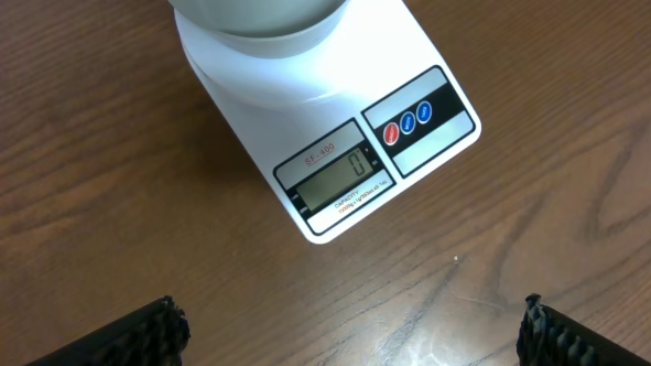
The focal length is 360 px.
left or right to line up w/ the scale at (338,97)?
left
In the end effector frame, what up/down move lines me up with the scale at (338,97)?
up by 1.0 inches
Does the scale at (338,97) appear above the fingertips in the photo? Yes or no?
yes
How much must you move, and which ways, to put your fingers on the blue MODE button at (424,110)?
right by 1.9 inches, up by 0.6 inches, forward by 7.3 inches
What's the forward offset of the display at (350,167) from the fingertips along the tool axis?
6.4 inches
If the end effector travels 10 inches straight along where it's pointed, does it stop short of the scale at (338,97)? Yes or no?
no
